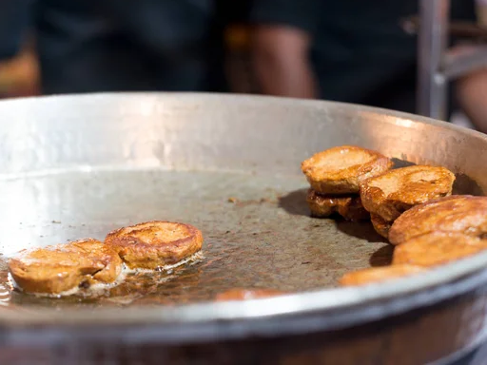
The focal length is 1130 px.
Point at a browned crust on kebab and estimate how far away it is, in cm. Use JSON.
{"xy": [65, 266], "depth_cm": 81.0}
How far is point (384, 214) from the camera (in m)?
0.879
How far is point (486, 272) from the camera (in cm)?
68.2
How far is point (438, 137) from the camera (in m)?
0.964
